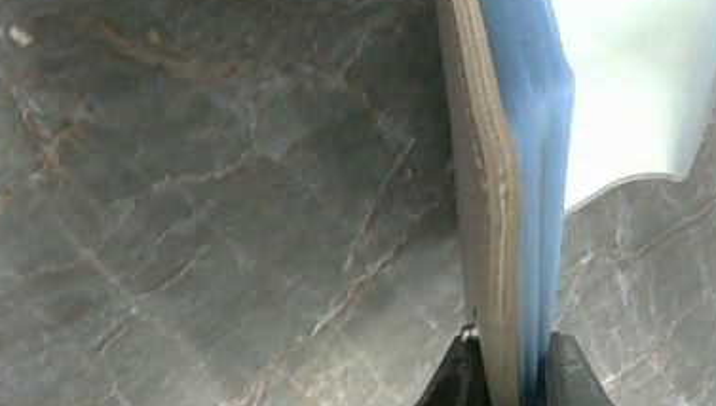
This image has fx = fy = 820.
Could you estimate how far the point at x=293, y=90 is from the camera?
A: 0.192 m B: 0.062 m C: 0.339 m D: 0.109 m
A: 0.192 m
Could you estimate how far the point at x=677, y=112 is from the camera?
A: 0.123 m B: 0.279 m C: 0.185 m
C: 0.185 m
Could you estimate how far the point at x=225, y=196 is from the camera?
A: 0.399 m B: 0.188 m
B: 0.188 m
